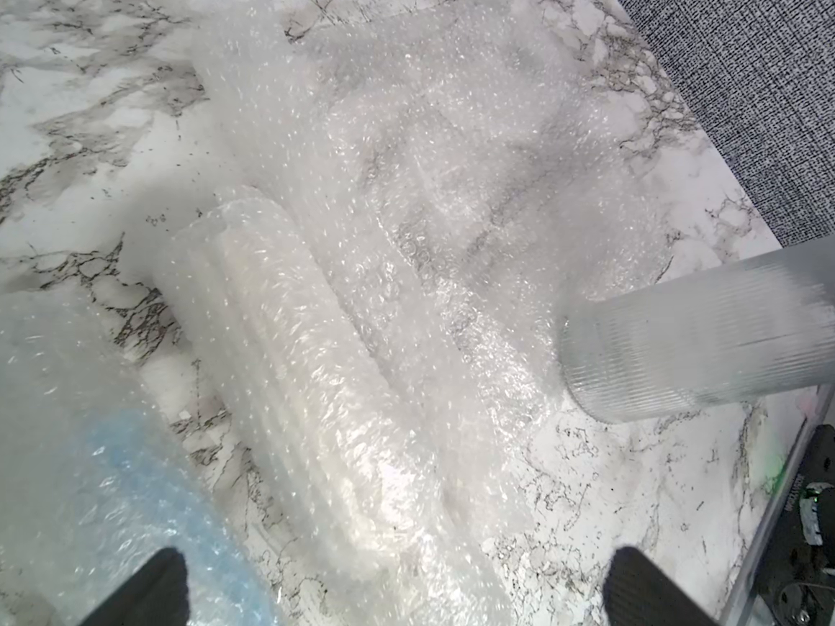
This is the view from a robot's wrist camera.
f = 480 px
you're the gripper. is the bubble wrap at (328,427) less than 20 cm from your fingertips? Return a boolean.

true

